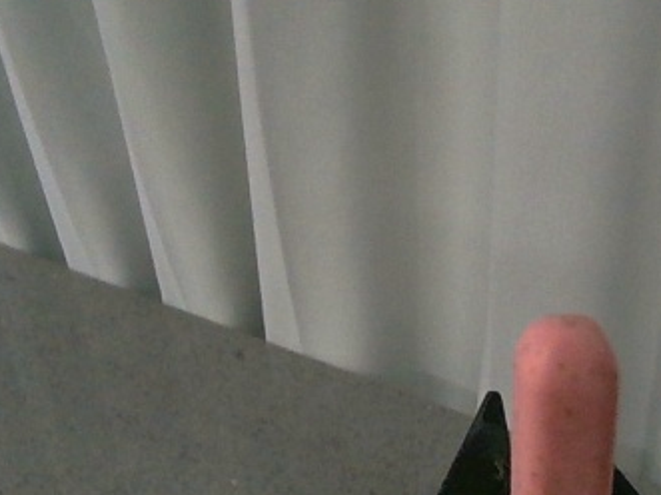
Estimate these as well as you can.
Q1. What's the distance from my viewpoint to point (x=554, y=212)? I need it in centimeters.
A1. It's 46 cm away.

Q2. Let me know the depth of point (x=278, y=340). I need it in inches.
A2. Roughly 27 in.

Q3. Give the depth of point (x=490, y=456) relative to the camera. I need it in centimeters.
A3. Depth: 8 cm.

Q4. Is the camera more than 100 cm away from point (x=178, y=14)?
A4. No

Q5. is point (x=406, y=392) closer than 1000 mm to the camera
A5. Yes

